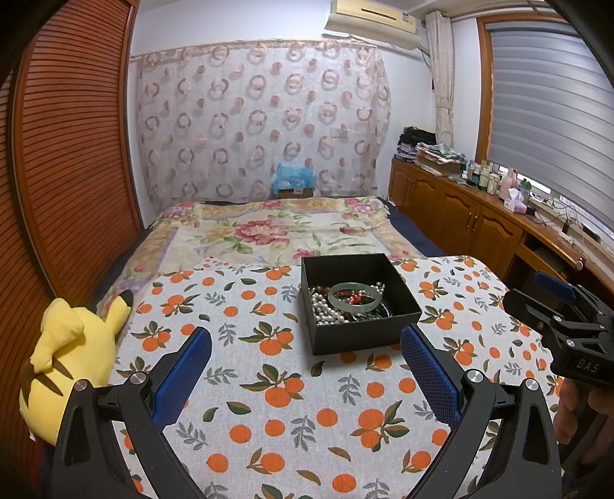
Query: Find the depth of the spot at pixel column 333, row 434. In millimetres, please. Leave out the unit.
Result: 182
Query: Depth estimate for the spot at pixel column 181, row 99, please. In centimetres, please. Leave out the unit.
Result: 143.2
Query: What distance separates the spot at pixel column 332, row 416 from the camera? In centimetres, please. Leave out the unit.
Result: 19.9
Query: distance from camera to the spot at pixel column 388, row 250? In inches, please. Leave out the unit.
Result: 39.8
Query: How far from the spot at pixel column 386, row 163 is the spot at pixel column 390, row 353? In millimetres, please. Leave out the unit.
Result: 2256
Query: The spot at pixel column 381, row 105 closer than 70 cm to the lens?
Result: No
